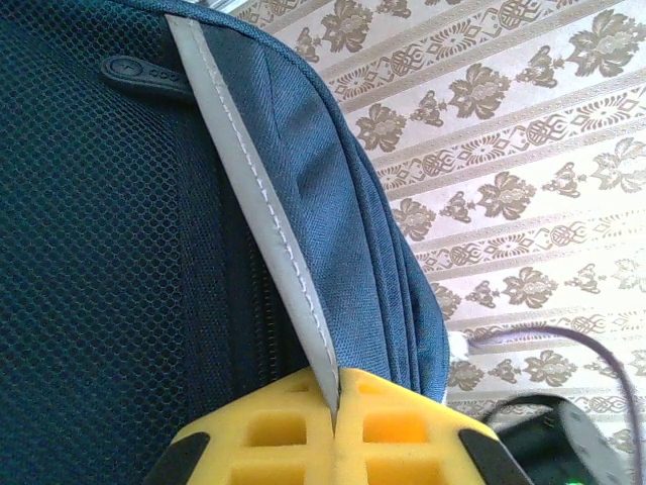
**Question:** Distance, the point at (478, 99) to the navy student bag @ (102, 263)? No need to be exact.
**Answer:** 51cm.

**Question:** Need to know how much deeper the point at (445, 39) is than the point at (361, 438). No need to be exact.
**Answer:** 42cm.

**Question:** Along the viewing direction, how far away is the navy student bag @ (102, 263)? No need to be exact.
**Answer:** 9cm.

